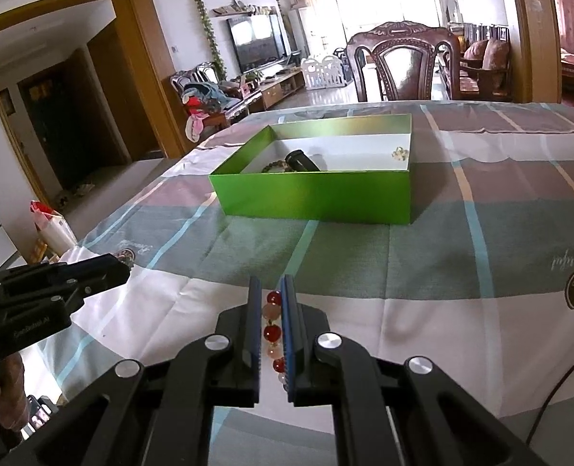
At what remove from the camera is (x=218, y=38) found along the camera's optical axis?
3477 millimetres

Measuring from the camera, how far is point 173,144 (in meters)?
3.275

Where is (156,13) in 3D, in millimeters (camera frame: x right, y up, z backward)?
(-1510, 2538, -2471)

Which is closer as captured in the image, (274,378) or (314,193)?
(274,378)

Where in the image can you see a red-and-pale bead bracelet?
(272, 332)

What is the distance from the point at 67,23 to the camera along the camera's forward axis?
2.301m

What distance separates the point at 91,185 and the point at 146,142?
3.528 feet

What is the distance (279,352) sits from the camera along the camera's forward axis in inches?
4.56

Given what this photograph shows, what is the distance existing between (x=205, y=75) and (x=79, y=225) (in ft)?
8.118

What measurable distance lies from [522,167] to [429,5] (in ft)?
19.338

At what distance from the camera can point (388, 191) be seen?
0.314 meters

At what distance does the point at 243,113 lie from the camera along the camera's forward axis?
3.476m

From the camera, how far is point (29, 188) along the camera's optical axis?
183.4 centimetres

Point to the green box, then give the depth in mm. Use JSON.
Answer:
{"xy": [315, 198], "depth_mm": 360}

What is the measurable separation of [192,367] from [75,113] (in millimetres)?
5320

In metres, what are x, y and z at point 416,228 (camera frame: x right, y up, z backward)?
(0.153, 0.004, -0.326)

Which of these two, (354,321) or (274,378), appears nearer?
(274,378)

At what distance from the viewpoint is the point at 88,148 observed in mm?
3985
